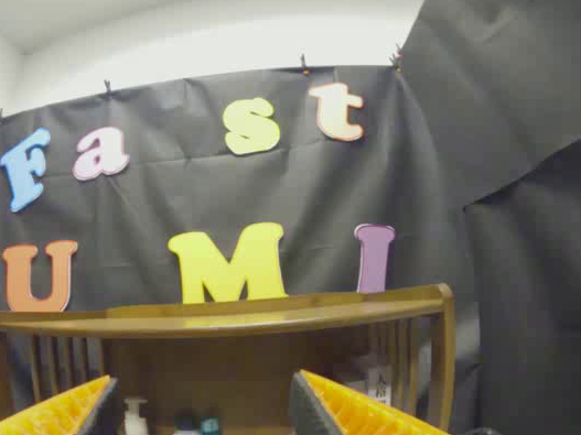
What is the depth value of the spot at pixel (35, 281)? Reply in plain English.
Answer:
From where the picture was taken, the spot at pixel (35, 281) is about 94.3 cm away.
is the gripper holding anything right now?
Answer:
no, its orange fingers are open and there's nothing between them.
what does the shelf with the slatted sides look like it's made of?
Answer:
wood
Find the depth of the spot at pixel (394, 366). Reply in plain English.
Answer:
The spot at pixel (394, 366) lies at roughly 46.1 cm from the camera.
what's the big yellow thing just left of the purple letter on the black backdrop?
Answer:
a letter m
